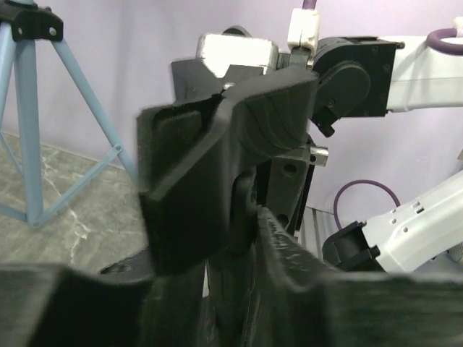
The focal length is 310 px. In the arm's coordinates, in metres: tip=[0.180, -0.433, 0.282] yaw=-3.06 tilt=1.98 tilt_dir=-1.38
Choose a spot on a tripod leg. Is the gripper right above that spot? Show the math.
Tripod leg: at (5, 46)
Spot straight below the gripper: below the picture
Gap right in the picture ≈ -0.218 m
Gap up in the picture ≈ 0.167 m
Picture right, in the arm's axes = (cos(yaw), sin(yaw)) = (cos(-3.06), sin(-3.06)) = (-0.997, -0.082)
Picture up, in the arm's axes = (-sin(yaw), cos(yaw)) = (0.082, -0.997)
Move = gap right * picture right + gap up * picture up = -0.218 * (-0.997, -0.082) + 0.167 * (0.082, -0.997) = (0.231, -0.149) m
Goal = tip + move = (0.180, -0.433) + (0.231, -0.149) = (0.411, -0.582) m
Length of the move = sqrt(0.231^2 + (-0.149)^2) = 0.275 m
Lined up (within 0.02 m)? 0.275 >= 0.02, so no
